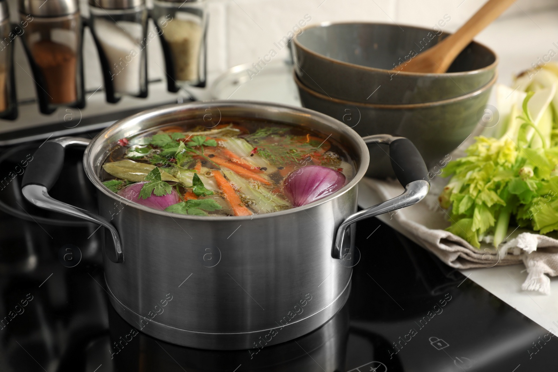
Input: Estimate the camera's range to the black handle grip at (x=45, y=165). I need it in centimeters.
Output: 57.0
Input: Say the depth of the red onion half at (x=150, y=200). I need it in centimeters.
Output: 56.7
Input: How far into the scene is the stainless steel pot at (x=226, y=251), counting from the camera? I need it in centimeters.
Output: 53.2
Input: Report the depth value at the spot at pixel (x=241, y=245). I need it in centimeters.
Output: 53.0
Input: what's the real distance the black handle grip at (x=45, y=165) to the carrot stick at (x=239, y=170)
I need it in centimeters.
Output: 14.7
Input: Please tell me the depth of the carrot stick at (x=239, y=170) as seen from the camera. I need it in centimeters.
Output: 62.8
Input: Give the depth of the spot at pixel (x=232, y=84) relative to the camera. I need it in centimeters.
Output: 94.0
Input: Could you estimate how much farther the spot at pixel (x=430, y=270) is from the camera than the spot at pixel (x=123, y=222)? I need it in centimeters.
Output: 12.8
